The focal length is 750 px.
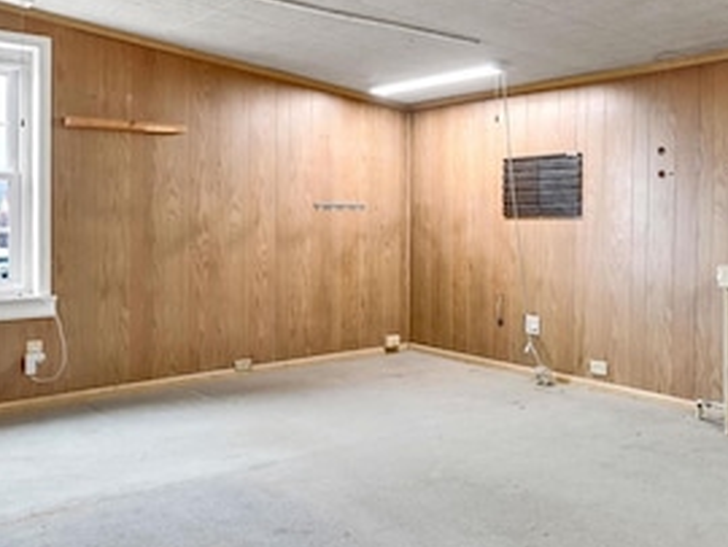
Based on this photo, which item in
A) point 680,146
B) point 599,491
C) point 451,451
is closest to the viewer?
point 599,491

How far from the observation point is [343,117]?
6.33 m

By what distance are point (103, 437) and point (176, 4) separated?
7.96 ft

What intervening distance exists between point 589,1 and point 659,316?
2199 millimetres

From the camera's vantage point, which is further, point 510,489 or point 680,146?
point 680,146

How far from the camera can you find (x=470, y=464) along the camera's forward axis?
363 cm

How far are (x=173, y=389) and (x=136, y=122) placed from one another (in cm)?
183

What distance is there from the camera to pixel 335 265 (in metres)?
6.37

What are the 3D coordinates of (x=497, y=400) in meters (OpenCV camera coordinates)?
(0.90, 0.81, 4.92)

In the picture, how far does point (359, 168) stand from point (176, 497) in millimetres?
3691

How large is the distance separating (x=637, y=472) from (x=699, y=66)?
8.40 feet

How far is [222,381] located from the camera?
562cm

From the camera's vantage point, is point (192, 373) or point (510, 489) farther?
point (192, 373)

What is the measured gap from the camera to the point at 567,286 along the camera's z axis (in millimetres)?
5407

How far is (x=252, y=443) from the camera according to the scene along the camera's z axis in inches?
161

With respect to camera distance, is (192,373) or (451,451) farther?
(192,373)

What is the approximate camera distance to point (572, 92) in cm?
528

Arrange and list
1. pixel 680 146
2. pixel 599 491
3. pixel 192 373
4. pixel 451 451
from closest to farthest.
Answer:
1. pixel 599 491
2. pixel 451 451
3. pixel 680 146
4. pixel 192 373

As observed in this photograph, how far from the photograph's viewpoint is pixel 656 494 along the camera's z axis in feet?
10.4

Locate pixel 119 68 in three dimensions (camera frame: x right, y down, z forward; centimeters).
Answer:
(-160, -139, 517)

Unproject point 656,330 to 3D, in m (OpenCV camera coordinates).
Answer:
(1.94, 0.36, 4.81)

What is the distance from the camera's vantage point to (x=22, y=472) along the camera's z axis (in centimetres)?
371

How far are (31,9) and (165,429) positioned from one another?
270 centimetres
